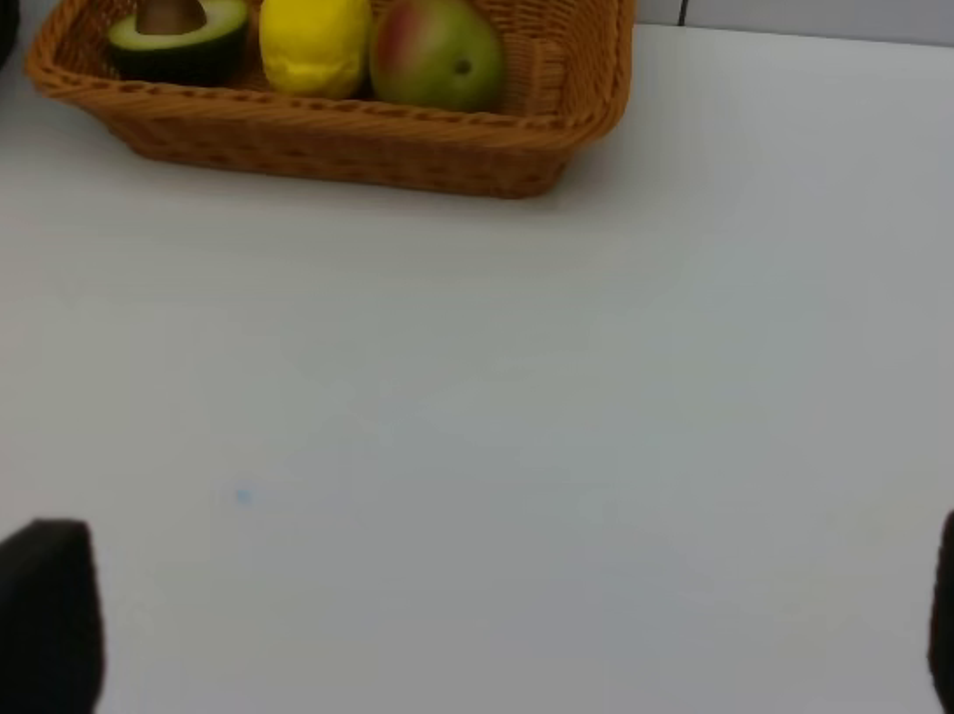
Getting the fingertips onto the yellow lemon requires moving 9 cm to the left, 0 cm up and 43 cm forward.
